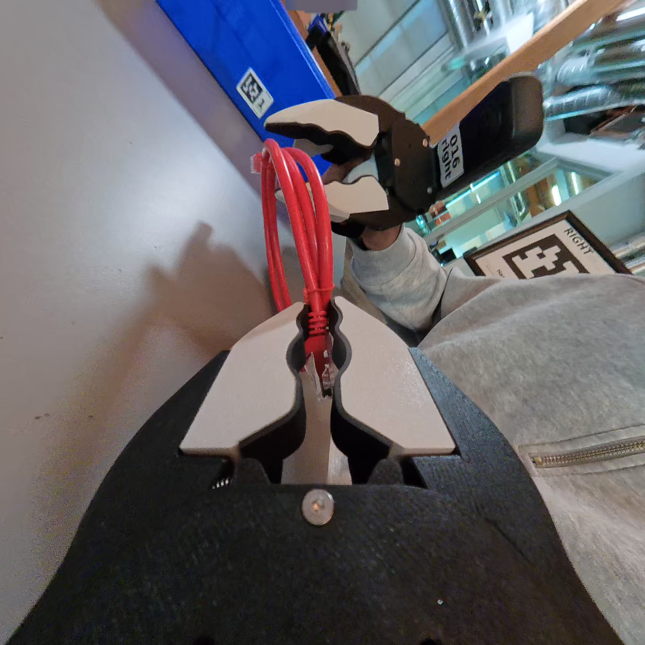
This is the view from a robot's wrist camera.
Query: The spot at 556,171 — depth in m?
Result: The depth is 3.55 m.
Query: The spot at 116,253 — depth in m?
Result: The depth is 0.14 m.
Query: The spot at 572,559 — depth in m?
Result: The depth is 0.17 m.
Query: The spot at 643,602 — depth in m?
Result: The depth is 0.15 m.
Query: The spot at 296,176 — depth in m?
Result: The depth is 0.12 m.
